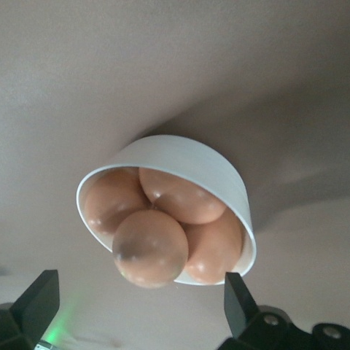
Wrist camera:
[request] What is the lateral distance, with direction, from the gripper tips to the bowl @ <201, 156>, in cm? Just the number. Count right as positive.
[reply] 3.2
